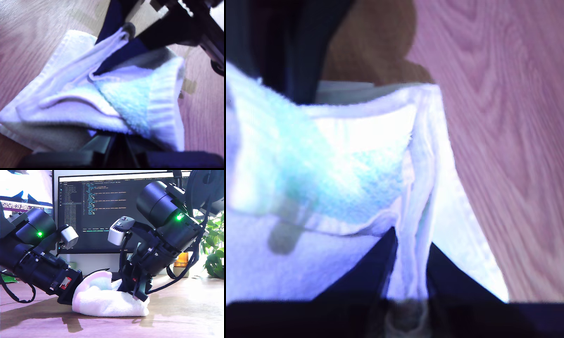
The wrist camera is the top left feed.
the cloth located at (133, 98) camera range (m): 0.095
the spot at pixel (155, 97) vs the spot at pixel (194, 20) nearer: spot at pixel (155, 97)
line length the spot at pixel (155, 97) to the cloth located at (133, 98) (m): 0.014
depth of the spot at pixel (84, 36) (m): 0.170
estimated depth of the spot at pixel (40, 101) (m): 0.112
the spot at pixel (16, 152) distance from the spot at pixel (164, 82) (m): 0.114
